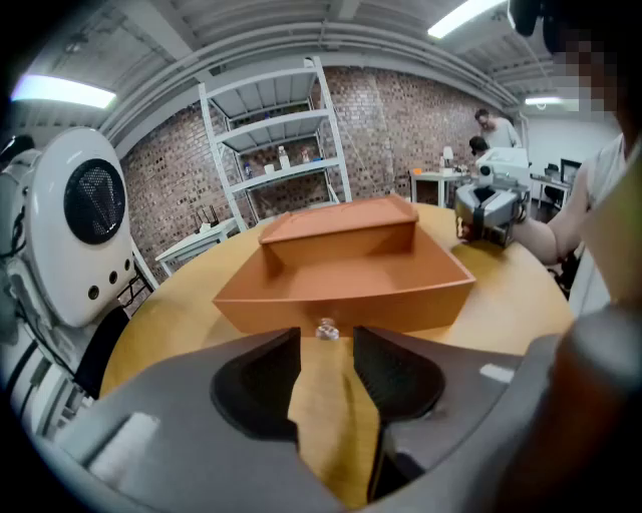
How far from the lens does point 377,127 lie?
136.9 cm

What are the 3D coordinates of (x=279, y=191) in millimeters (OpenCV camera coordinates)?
(-492, -714, 1588)

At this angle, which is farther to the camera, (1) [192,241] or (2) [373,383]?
(1) [192,241]

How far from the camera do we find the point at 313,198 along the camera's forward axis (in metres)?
1.676

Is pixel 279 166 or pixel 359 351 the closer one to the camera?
pixel 359 351

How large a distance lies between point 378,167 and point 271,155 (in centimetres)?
122.6

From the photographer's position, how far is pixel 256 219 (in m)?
1.600

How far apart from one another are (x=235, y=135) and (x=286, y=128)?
0.470m

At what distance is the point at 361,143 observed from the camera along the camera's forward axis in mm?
1444

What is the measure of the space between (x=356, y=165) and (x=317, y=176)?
0.466 metres

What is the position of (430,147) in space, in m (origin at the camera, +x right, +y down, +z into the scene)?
(1.424, -1.428, 1.497)

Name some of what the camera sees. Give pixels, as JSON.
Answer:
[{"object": "small knob", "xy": [326, 330]}]

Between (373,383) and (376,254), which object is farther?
(376,254)

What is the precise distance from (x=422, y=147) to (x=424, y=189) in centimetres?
56.1

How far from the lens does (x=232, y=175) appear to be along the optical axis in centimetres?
144.0

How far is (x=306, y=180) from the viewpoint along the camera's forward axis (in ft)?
5.185

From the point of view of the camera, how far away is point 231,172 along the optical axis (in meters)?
1.423

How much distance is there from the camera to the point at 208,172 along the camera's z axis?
1320 mm
